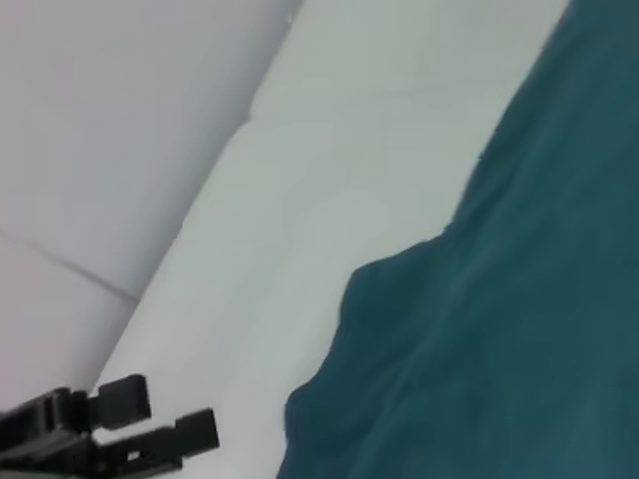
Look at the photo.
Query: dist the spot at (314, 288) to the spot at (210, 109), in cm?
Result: ~30.2 cm.
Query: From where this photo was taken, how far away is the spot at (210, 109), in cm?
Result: ~89.6 cm.
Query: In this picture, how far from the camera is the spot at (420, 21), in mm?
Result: ~723 mm.
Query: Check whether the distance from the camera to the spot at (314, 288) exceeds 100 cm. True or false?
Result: False.
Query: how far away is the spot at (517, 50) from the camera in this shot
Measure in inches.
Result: ~23.7 in.
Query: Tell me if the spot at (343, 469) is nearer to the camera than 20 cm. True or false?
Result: False.
